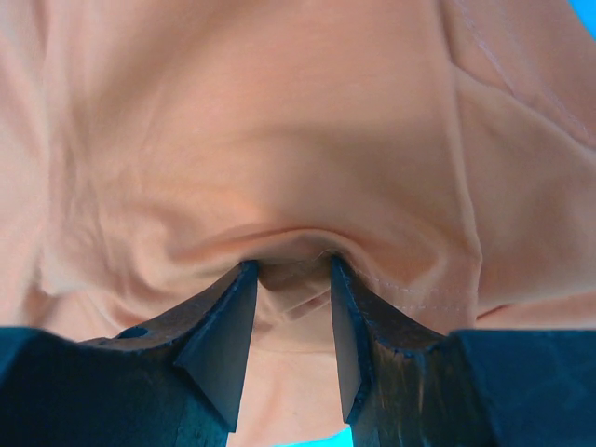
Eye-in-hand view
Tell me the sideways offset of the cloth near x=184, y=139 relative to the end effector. left by 3.7 cm
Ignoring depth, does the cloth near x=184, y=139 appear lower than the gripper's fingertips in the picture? no
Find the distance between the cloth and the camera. 12.8 cm
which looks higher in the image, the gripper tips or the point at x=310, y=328 the gripper tips
